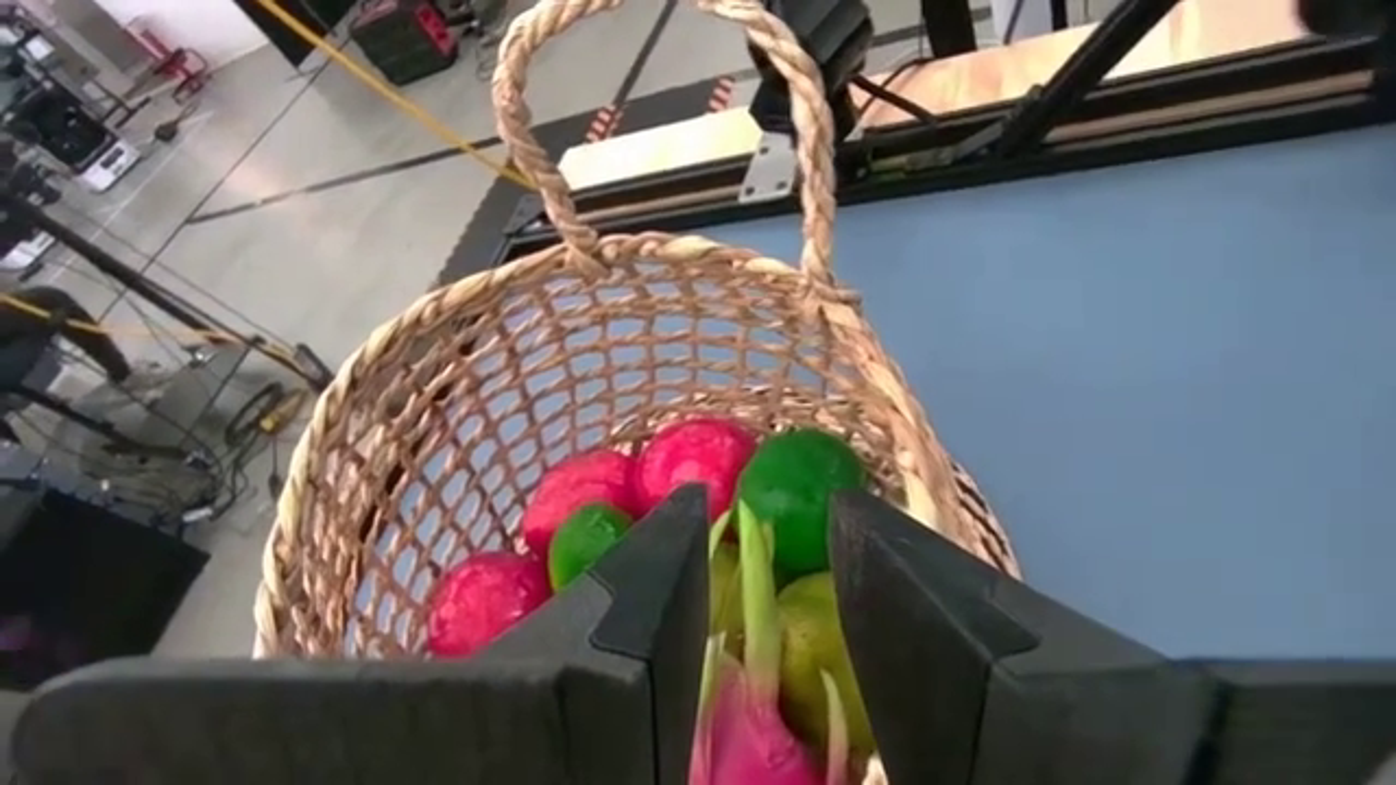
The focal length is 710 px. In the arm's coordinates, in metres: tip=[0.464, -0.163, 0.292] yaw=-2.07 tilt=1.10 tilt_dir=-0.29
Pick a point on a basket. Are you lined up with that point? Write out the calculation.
Basket: pixel (374, 437)
Going straight down, the gripper lands: below the image
Error right in the image ≈ -0.213 m
Error up in the image ≈ 0.141 m
Image right, in the arm's axes = (cos(yaw), sin(yaw)) = (cos(-2.07), sin(-2.07)) = (-0.479, -0.878)
Image up, in the arm's axes = (-sin(yaw), cos(yaw)) = (0.878, -0.479)
Move = error right × image right + error up × image up = -0.213 × (-0.479, -0.878) + 0.141 × (0.878, -0.479) = (0.226, 0.119) m
Target = tip + move = (0.464, -0.163) + (0.226, 0.119) = (0.690, -0.044) m
Distance to move = √(0.226² + 0.119²) = 0.255 m
Lined up (within 0.02 m)? 0.255 ≥ 0.02, so no
